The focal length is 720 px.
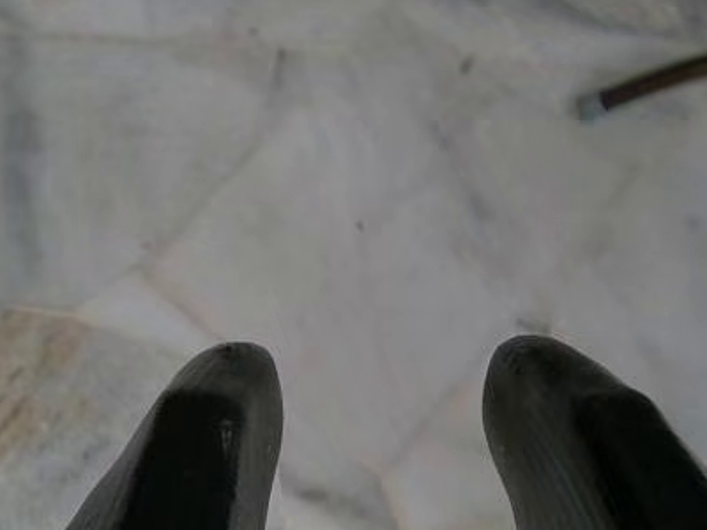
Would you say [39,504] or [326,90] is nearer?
[39,504]

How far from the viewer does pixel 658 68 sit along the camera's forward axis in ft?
2.683

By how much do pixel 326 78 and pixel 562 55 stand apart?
10.30 inches

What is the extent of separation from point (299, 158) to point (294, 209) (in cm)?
6.0

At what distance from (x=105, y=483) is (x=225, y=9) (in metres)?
0.844

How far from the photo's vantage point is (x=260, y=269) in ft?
2.429

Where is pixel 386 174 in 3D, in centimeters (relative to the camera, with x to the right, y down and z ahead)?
(3.4, -9.5, 76.9)

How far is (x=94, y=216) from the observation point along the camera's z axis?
0.783 metres

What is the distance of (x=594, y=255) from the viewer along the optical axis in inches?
28.52

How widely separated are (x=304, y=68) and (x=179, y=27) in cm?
15.6

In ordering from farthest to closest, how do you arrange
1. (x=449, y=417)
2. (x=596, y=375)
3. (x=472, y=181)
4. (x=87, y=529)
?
(x=472, y=181)
(x=449, y=417)
(x=596, y=375)
(x=87, y=529)

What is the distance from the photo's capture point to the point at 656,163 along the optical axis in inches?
30.66

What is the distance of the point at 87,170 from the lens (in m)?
0.801

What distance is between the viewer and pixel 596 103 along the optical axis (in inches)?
31.06

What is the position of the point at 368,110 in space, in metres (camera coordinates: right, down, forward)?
(0.016, -0.167, 0.798)

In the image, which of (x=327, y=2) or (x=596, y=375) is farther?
(x=327, y=2)

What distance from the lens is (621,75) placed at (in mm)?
813

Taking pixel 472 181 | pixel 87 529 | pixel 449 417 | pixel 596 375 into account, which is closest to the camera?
pixel 87 529

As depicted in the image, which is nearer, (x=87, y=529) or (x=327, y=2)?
(x=87, y=529)

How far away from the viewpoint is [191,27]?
0.838m

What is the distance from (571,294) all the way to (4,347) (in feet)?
1.909

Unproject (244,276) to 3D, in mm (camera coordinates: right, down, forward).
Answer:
(-111, 12, 740)

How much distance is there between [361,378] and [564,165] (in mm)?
311
